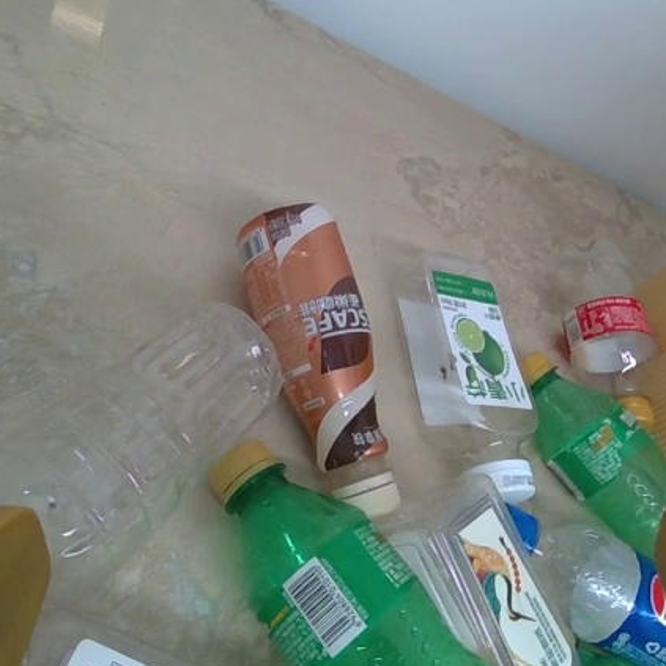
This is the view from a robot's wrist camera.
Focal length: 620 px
Query: Report the horizontal and vertical correction that brings the gripper in line with the green bottle near (348, 614).
Options: right by 2 mm / down by 129 mm | right by 2 mm / up by 129 mm
Result: right by 2 mm / down by 129 mm
Query: What is the lateral distance, with direction, from the gripper tips to the white label near (537, 641)?
Options: left by 83 mm | right by 83 mm
Result: right by 83 mm
Query: From the camera's perspective on the wrist, up or down to point at the white label near (537, 641)?
Options: down | up
Result: down
